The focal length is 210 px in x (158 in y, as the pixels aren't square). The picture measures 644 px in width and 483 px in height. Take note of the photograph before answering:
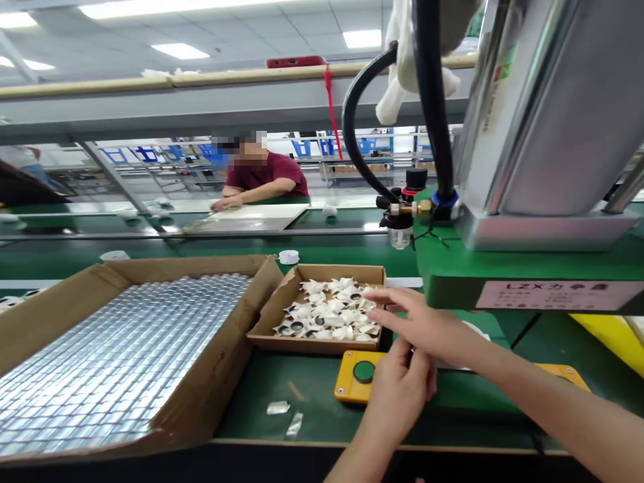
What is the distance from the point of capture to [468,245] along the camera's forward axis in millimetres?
104

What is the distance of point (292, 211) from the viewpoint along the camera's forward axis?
110.1 cm

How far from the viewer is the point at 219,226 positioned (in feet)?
3.351

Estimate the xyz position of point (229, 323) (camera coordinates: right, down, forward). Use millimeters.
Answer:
(-125, 156, 346)

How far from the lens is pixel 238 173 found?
1.574 metres

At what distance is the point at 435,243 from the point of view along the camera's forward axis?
0.380 feet

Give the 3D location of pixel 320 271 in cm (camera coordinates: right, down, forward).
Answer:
(0.2, 9.6, 52.5)

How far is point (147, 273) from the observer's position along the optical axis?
62.0 cm

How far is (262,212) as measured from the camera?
1.154m

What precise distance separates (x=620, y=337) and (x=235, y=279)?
2.285ft

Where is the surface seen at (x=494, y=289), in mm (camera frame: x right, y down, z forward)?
(84, 32, 89)

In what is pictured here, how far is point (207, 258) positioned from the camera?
0.559 m

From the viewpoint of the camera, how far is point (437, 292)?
10.4 centimetres
